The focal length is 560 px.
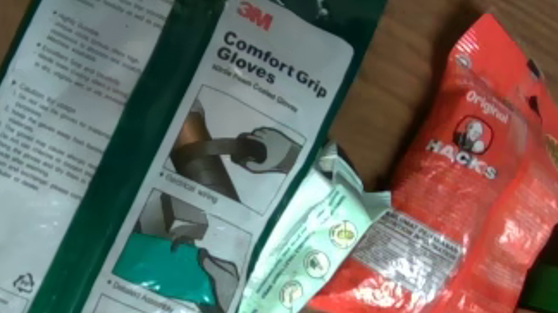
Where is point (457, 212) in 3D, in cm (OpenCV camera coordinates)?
(8.3, 2.7, 26.6)

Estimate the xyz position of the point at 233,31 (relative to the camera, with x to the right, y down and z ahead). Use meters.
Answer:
(-0.020, -0.052, 0.240)

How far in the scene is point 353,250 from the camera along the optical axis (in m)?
0.266

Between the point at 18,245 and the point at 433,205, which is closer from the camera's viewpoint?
the point at 18,245

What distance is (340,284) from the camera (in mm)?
266

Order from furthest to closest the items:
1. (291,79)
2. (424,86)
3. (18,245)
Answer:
(424,86) → (291,79) → (18,245)

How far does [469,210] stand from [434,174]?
0.023 metres

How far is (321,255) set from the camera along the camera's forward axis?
255 millimetres

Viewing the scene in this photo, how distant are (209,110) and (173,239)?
0.055 m

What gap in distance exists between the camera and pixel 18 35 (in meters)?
0.231

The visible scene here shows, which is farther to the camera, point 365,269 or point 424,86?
point 424,86

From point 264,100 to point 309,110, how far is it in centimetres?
2.1

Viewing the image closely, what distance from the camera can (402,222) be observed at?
0.266 m

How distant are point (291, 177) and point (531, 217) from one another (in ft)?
0.406

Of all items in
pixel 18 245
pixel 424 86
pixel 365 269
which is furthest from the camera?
pixel 424 86

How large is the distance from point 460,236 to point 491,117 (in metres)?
0.058

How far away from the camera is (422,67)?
0.305m

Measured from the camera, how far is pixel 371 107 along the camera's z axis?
294 mm

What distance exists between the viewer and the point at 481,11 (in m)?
0.318

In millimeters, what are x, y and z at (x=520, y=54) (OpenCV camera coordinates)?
(120, -50, 293)

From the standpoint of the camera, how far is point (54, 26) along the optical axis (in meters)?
0.232

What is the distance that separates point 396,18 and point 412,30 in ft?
0.035
